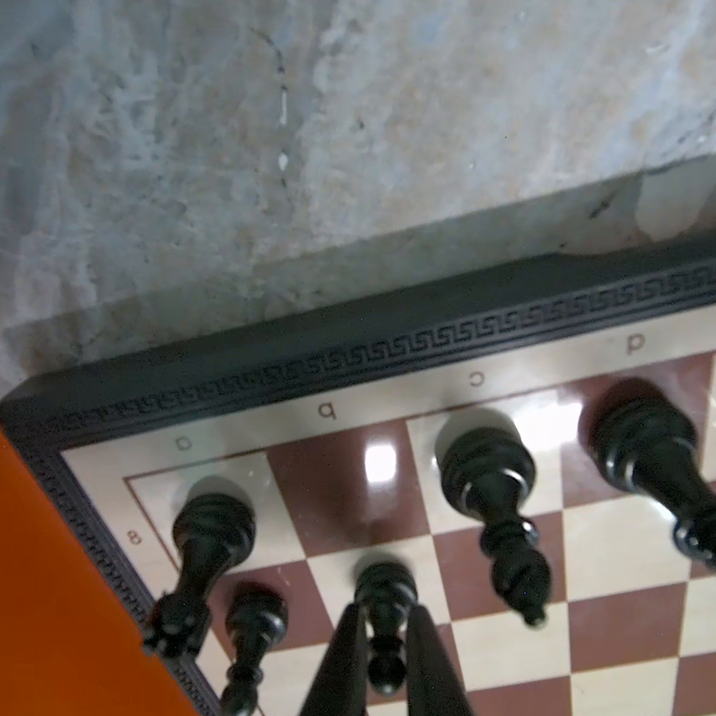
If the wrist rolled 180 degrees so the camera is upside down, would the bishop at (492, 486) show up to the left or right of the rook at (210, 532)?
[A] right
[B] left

B

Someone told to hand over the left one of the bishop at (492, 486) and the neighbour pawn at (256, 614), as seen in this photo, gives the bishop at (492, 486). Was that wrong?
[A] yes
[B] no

A

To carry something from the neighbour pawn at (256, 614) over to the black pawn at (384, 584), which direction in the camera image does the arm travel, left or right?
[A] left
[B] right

B

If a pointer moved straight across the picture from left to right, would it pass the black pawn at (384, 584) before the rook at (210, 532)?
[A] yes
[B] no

B

